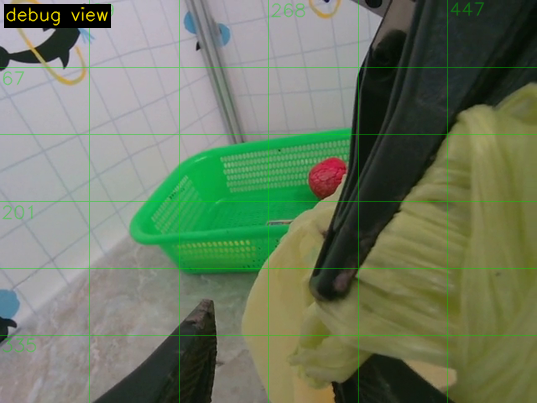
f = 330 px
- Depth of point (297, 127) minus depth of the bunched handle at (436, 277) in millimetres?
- My estimate is 757mm.
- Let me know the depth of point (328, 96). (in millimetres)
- Roughly 726mm.
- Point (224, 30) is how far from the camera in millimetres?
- 753mm.
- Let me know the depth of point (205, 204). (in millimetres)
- Roughly 603mm.
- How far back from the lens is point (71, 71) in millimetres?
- Estimated at 538mm.
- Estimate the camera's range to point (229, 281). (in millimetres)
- 448mm or so.
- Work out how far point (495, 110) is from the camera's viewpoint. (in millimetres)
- Roughly 49mm from the viewpoint.
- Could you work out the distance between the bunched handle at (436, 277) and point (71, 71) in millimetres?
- 642mm
